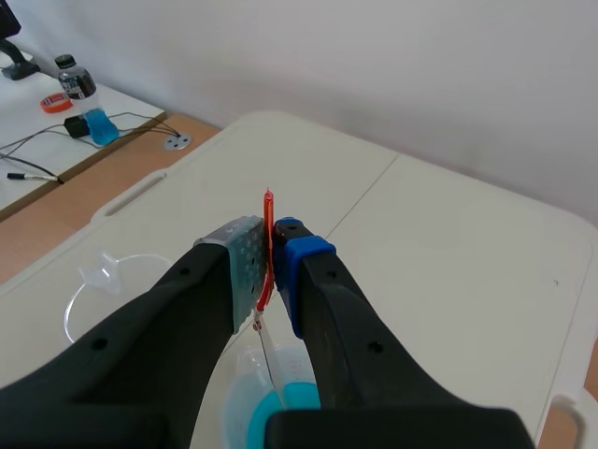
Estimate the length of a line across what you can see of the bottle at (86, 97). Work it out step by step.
True span ≈ 6.3 cm
Edges: (74, 104), (96, 93)
Apparent span = √((96 − 74)² + (104 − 93)²) = 25 px
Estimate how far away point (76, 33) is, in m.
1.12
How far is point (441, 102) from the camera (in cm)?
58.7
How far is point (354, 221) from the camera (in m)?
0.45
